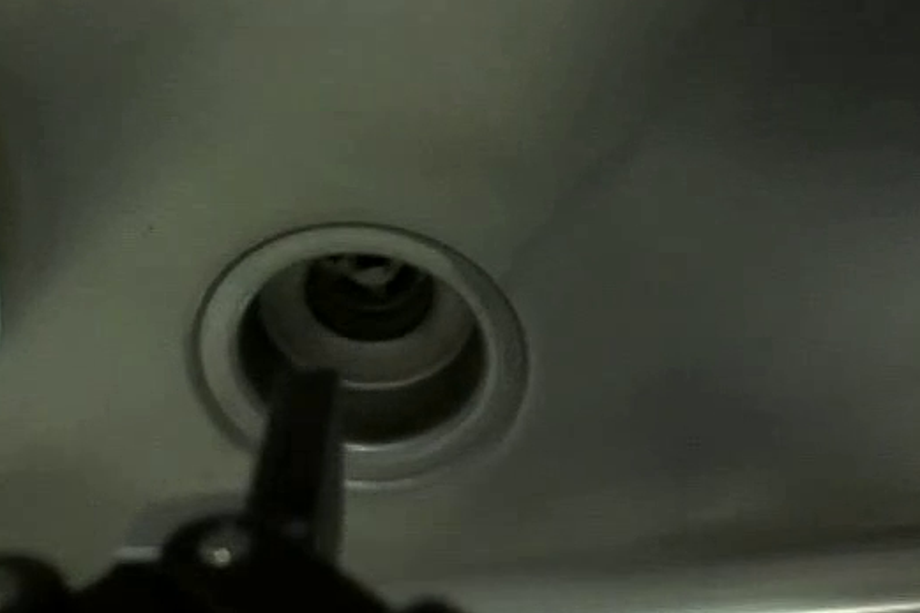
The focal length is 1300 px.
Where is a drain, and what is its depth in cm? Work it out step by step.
Pixel: (366, 304)
Opposite edges: (209, 294), (519, 408)
Size in pixels = √((519 − 209)² + (408 − 294)²) = 330 px
True size ≈ 11.6 cm
Depth = focal length × true size ÷ size in pixels = 1300 × 11.6 ÷ 330 = 45.7 cm
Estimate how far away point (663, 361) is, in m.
0.44
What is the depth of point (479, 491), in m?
0.48
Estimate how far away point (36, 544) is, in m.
0.51
